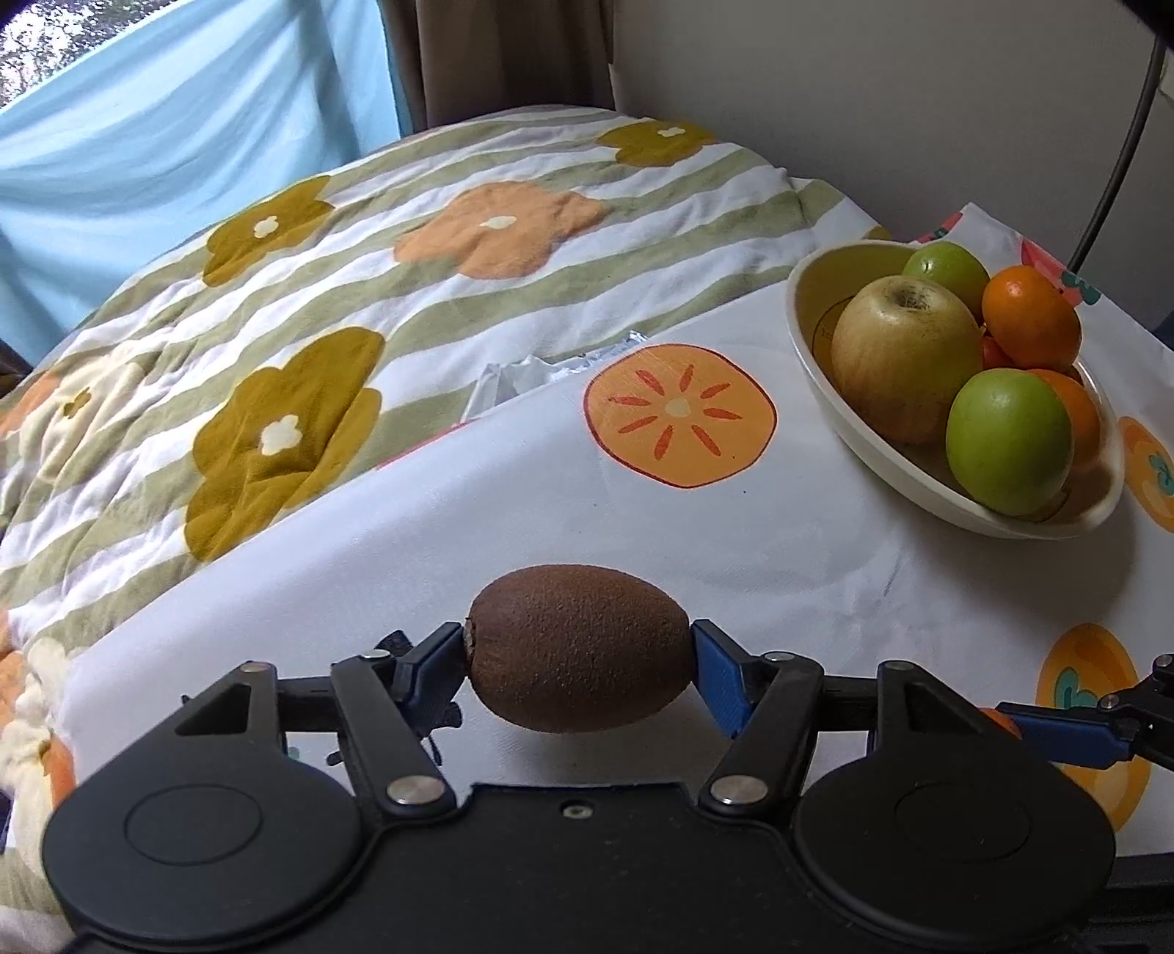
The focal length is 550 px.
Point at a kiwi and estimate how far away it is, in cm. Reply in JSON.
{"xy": [569, 647], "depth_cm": 12.7}
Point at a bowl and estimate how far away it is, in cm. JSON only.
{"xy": [829, 276], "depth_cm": 24.9}
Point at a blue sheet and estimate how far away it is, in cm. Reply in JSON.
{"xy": [234, 124], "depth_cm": 84.5}
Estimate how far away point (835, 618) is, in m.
0.179
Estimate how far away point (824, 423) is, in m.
0.227
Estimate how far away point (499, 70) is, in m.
0.992
